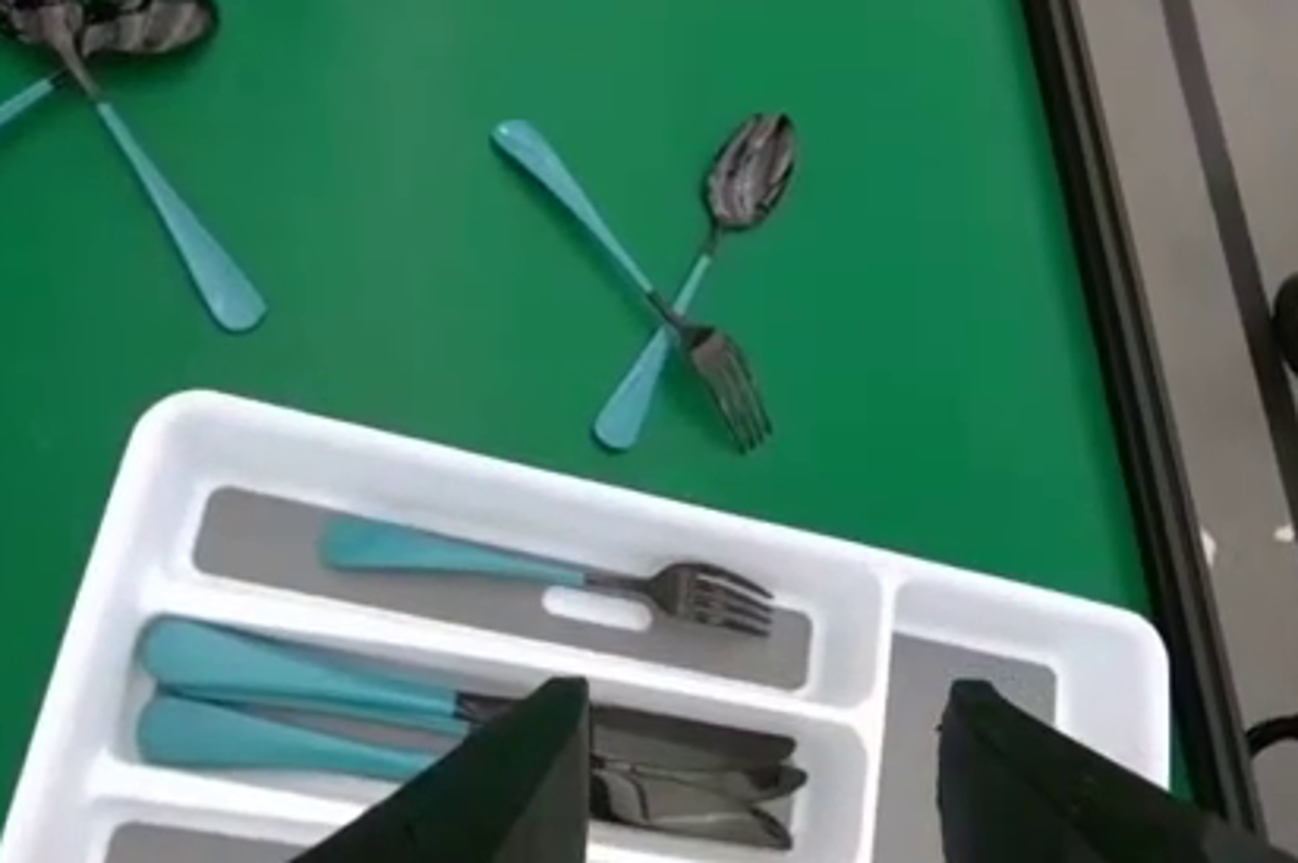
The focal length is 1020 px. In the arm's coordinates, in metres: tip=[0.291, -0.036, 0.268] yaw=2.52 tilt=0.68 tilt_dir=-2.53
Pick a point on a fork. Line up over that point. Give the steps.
Fork: at (571, 584)
Going straight down, the gripper lands at: (498, 794)
Error right in the image: about 0.022 m
Error up in the image: about 0.075 m
Image right, in the arm's axes = (cos(yaw), sin(yaw)) = (cos(2.52), sin(2.52)) = (-0.813, 0.582)
Image up, in the arm's axes = (-sin(yaw), cos(yaw)) = (-0.582, -0.813)
Move = error right * image right + error up * image up = 0.022 * (-0.813, 0.582) + 0.075 * (-0.582, -0.813) = (-0.062, -0.048) m
New position = tip + move = (0.291, -0.036) + (-0.062, -0.048) = (0.229, -0.084) m
Distance to move = sqrt((-0.062)^2 + (-0.048)^2) = 0.078 m
Lined up to begin with (within 0.02 m)? 0.078 >= 0.02, so no
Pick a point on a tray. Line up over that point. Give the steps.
Tray: at (981, 650)
Going straight down, the gripper lands at: (498, 794)
Error right in the image: about 0.196 m
Error up in the image: about 0.061 m
Image right, in the arm's axes = (cos(yaw), sin(yaw)) = (cos(2.52), sin(2.52)) = (-0.813, 0.582)
Image up, in the arm's axes = (-sin(yaw), cos(yaw)) = (-0.582, -0.813)
Move = error right * image right + error up * image up = 0.196 * (-0.813, 0.582) + 0.061 * (-0.582, -0.813) = (-0.195, 0.064) m
New position = tip + move = (0.291, -0.036) + (-0.195, 0.064) = (0.096, 0.028) m
Distance to move = sqrt((-0.195)^2 + 0.064^2) = 0.205 m
Lined up to begin with (within 0.02 m)? 0.205 >= 0.02, so no
